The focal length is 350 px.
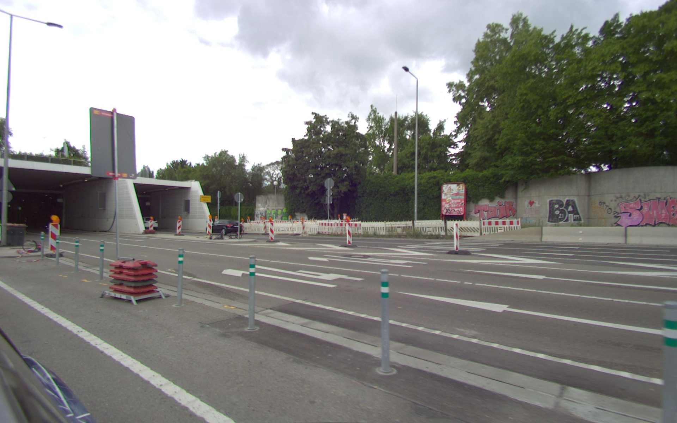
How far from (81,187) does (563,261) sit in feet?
156

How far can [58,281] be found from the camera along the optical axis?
837 centimetres

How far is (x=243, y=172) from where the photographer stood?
57.1m

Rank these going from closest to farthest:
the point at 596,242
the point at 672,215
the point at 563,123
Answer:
the point at 596,242 → the point at 672,215 → the point at 563,123

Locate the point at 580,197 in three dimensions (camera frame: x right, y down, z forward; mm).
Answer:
(16884, -868, 23973)

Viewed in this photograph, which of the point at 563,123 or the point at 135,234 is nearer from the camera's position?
the point at 563,123

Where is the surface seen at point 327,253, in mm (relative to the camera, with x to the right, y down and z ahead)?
(-236, 1722, 14285)

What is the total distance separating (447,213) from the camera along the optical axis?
96.9 ft

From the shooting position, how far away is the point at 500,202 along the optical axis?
2785 cm

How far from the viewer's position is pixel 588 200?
78.9 ft

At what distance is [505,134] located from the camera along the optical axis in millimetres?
27210

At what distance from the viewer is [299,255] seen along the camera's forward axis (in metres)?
13.8

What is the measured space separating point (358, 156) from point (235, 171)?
27.2 meters

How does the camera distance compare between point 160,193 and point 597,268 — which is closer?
point 597,268

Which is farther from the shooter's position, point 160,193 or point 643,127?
point 160,193

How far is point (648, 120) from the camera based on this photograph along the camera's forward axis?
19.4m

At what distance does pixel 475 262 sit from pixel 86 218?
4316 centimetres

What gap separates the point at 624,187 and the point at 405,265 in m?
19.5

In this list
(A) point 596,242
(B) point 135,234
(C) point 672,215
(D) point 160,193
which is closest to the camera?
(A) point 596,242

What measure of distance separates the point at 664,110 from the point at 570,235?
885cm

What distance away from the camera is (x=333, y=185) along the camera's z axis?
3050 centimetres

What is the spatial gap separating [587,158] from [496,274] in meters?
20.6

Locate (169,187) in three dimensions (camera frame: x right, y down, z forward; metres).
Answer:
(-20.24, -2.80, 43.52)
